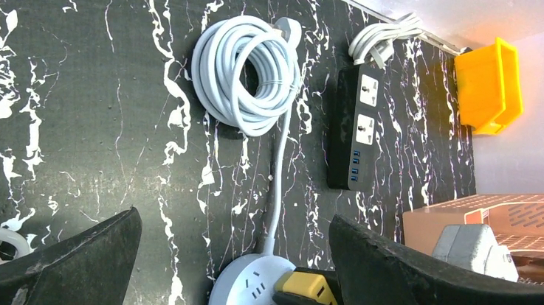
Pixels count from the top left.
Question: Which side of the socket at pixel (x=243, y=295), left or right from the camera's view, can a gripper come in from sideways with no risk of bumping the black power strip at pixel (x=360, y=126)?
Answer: left

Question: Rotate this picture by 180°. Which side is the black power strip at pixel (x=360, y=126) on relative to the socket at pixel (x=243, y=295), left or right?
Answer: left

